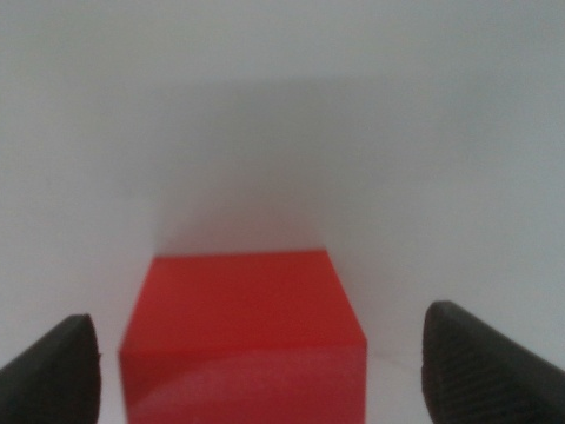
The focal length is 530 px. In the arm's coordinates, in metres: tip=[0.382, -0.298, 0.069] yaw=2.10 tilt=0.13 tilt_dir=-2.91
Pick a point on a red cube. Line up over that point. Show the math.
Red cube: at (241, 332)
Spot straight below the gripper: (273, 342)
Offset right in the image ≈ -0.007 m
Offset up in the image ≈ 0.005 m
Image right, in the arm's axes = (cos(yaw), sin(yaw)) = (cos(2.10), sin(2.10)) = (-0.505, 0.863)
Image up, in the arm's axes = (-sin(yaw), cos(yaw)) = (-0.863, -0.505)
Move = offset right * image right + offset up * image up = -0.007 * (-0.505, 0.863) + 0.005 * (-0.863, -0.505) = (-0.001, -0.009) m
New position = tip + move = (0.382, -0.298) + (-0.001, -0.009) = (0.381, -0.307) m
Length of the move = sqrt((-0.001)^2 + (-0.009)^2) = 0.009 m
Already lined up (within 0.02 m)? 0.009 < 0.02, so yes
